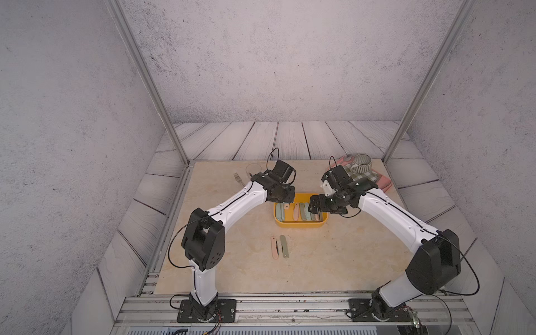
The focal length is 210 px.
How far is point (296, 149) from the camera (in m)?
1.216
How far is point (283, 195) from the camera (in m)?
0.761
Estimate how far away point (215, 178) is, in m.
1.162
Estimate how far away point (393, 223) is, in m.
0.504
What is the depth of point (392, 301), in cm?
61.1
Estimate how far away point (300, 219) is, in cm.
98.3
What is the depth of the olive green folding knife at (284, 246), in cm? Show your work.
Endpoints: (281, 235), (286, 257)
Real size ≈ 9.7 cm
Size in the image = √((286 − 281)² + (257 − 235)²) = 23 px
Depth = focal length × real size / size in the image = 210 × 9.7 / 23 = 88.6 cm
